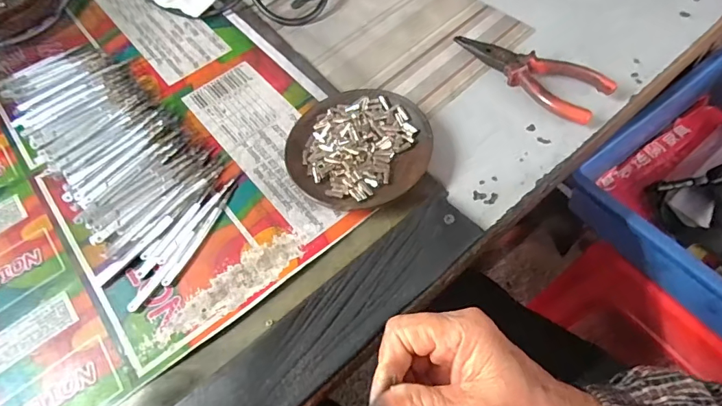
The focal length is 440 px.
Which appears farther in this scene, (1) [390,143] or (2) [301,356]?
(1) [390,143]

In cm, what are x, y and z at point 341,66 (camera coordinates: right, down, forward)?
(-1.7, -13.1, 43.1)

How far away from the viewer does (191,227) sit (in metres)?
0.348

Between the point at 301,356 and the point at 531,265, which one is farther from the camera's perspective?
the point at 531,265

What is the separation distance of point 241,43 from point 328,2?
0.103 m

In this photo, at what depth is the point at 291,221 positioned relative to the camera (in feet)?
1.127

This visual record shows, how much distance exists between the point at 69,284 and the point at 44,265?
0.029 metres

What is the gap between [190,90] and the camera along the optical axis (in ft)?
1.423

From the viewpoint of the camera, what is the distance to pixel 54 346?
31.3 cm

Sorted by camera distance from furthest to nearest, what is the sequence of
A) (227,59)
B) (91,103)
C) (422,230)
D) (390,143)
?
1. (227,59)
2. (91,103)
3. (390,143)
4. (422,230)

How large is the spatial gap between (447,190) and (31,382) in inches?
12.31

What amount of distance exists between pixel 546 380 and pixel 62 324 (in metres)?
0.318

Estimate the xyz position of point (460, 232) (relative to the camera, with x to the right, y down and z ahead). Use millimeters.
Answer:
(72, 21, 314)

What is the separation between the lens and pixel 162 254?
0.337m

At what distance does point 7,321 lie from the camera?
326 mm

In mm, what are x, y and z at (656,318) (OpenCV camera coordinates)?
(329, 128, 471)

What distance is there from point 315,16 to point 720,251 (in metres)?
0.483

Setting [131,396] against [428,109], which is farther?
[428,109]

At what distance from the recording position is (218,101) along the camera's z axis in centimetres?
42.0

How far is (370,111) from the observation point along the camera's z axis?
0.374 metres

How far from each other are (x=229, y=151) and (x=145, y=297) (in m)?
0.134

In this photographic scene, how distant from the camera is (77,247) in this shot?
1.161ft

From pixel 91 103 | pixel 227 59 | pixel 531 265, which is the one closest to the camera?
pixel 91 103
